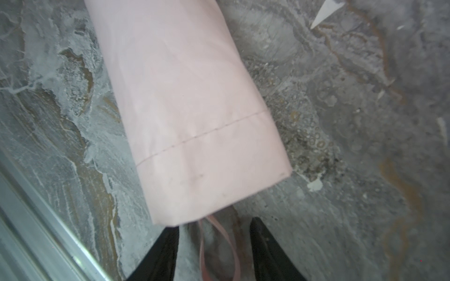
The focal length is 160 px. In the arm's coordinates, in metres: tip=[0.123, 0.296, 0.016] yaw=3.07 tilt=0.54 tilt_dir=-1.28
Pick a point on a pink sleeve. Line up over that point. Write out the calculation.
Pink sleeve: pixel (207, 146)
Spot straight below the gripper: (220, 222)
Error right in the image ≈ 0.001 m
Error up in the image ≈ 0.046 m
Image right, in the arm's axes = (cos(yaw), sin(yaw)) = (cos(3.07), sin(3.07)) = (-0.997, 0.072)
Image up, in the arm's axes = (-sin(yaw), cos(yaw)) = (-0.072, -0.997)
Move = error right × image right + error up × image up = 0.001 × (-0.997, 0.072) + 0.046 × (-0.072, -0.997) = (-0.004, -0.046) m
New position = tip + move = (0.123, 0.296) + (-0.004, -0.046) = (0.119, 0.250) m
Distance to move = √((-0.004)² + (-0.046)²) = 0.046 m
Lined up before the move (within 0.02 m)? 0.046 ≥ 0.02, so no
